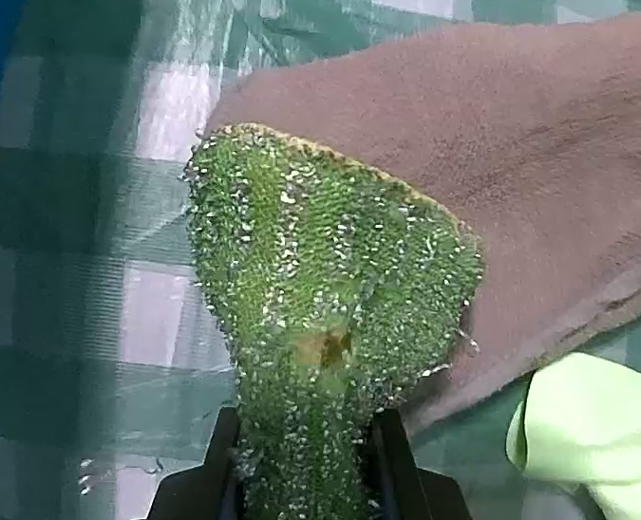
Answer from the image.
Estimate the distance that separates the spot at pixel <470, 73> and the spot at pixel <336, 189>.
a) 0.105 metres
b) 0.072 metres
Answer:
b
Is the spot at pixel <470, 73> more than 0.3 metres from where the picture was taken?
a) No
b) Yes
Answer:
a
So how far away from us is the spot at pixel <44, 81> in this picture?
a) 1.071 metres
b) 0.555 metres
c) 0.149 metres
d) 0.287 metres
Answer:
c
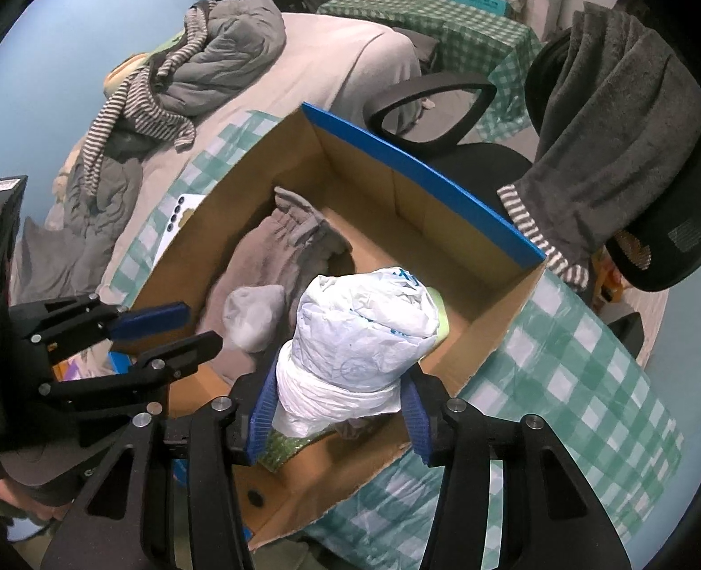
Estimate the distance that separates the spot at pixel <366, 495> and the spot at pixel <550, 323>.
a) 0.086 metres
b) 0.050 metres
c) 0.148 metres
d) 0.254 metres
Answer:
d
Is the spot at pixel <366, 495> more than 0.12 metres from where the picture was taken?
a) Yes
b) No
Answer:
a
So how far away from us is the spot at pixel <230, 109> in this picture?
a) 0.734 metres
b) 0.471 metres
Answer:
a
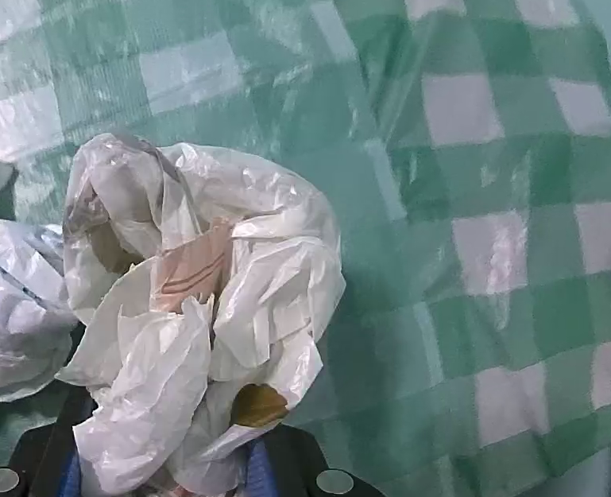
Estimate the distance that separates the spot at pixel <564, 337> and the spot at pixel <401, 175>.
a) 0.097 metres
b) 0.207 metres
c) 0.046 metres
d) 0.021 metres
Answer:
a
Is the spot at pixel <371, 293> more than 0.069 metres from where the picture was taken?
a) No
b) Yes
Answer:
b
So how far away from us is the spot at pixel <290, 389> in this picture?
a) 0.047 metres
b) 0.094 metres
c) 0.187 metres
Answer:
b
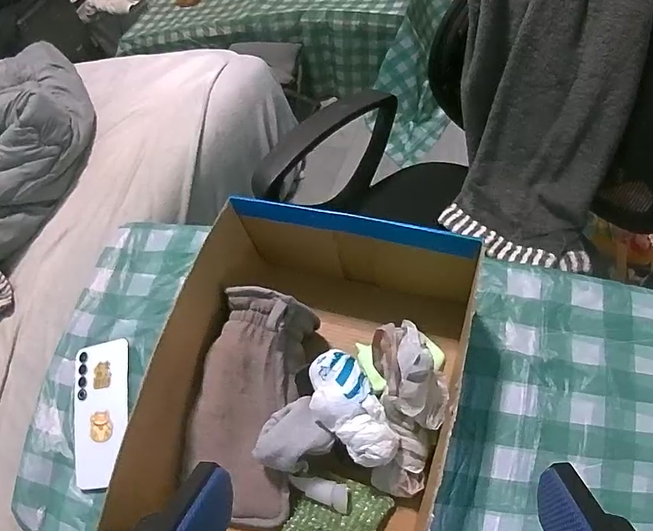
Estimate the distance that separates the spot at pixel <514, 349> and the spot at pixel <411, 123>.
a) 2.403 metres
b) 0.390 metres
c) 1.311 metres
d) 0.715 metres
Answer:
c
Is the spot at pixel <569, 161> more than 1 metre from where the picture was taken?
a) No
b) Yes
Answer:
a
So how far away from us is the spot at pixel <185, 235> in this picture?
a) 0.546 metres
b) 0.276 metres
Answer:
a
